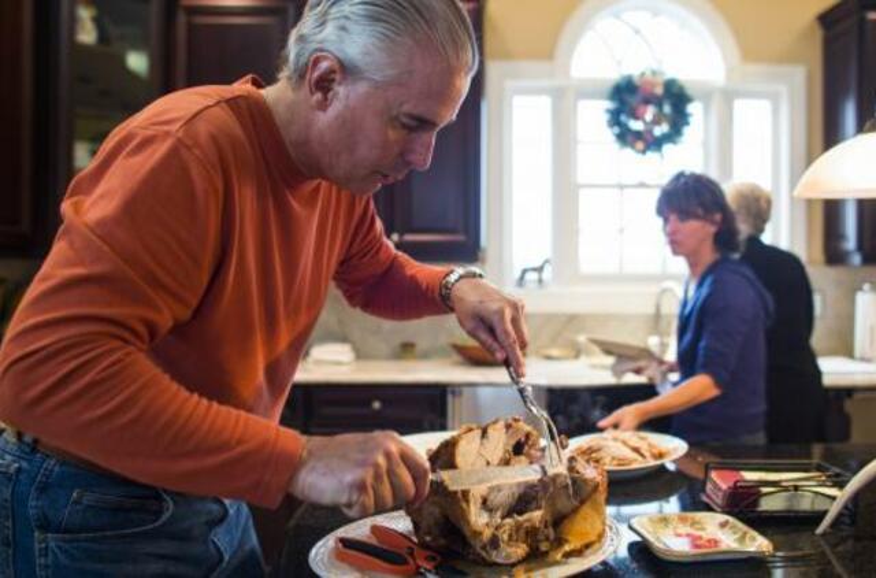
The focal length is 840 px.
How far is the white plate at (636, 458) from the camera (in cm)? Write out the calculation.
Edge pixels: (568, 449), (689, 449)
True size ~ 22.0 cm
Size in the image = 689 - 568 = 121 px
Depth = focal length * true size / size in the image = 840 * 22.0 / 121 = 152.7 cm
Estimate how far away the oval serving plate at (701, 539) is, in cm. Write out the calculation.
Edge pixels: (629, 520), (773, 552)
True size ~ 19.6 cm
Size in the image = sqrt((773 - 629)**2 + (552 - 520)**2) = 148 px
Depth = focal length * true size / size in the image = 840 * 19.6 / 148 = 111.2 cm
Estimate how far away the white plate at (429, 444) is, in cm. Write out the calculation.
Edge pixels: (402, 437), (457, 432)
True size ~ 10.2 cm
Size in the image = sqrt((457 - 402)**2 + (437 - 432)**2) = 55 px
Depth = focal length * true size / size in the image = 840 * 10.2 / 55 = 155.8 cm
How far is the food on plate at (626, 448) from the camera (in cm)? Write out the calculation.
Edge pixels: (575, 454), (661, 446)
True size ~ 16.0 cm
Size in the image = sqrt((661 - 575)**2 + (454 - 446)**2) = 86 px
Depth = focal length * true size / size in the image = 840 * 16.0 / 86 = 156.3 cm
